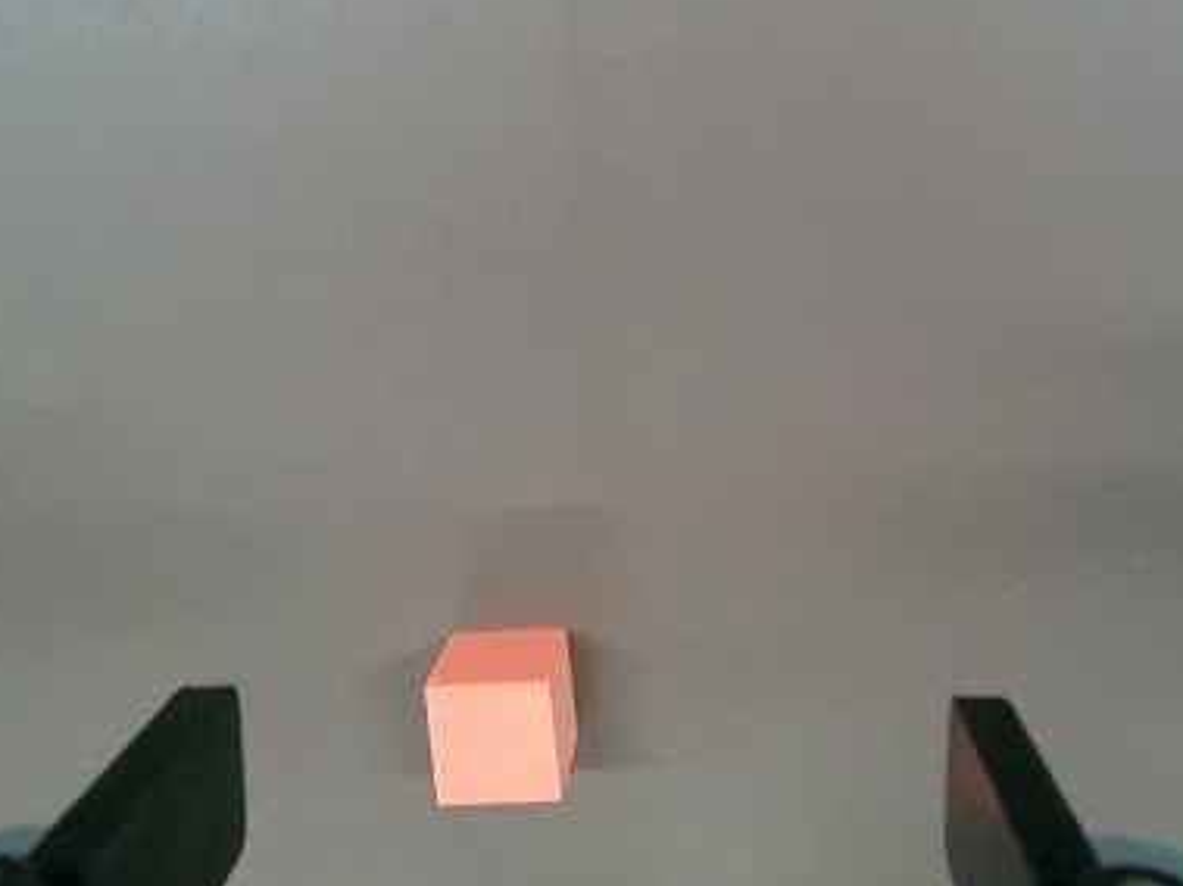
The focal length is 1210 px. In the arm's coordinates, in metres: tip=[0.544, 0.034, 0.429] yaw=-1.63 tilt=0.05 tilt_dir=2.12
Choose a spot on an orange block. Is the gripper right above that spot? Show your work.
Orange block: pixel (507, 719)
Going straight down, the gripper lands at: (690, 273)
Error right in the picture ≈ -0.088 m
Error up in the picture ≈ -0.206 m
Picture right, in the arm's axes = (cos(yaw), sin(yaw)) = (cos(-1.63), sin(-1.63)) = (-0.059, -0.998)
Picture up, in the arm's axes = (-sin(yaw), cos(yaw)) = (0.998, -0.059)
Move = error right * picture right + error up * picture up = -0.088 * (-0.059, -0.998) + (-0.206) * (0.998, -0.059) = (-0.200, 0.100) m
Goal = tip + move = (0.544, 0.034) + (-0.200, 0.100) = (0.344, 0.134) m
Length of the move = sqrt((-0.200)^2 + 0.100^2) = 0.224 m
Lined up (within 0.02 m)? 0.224 >= 0.02, so no
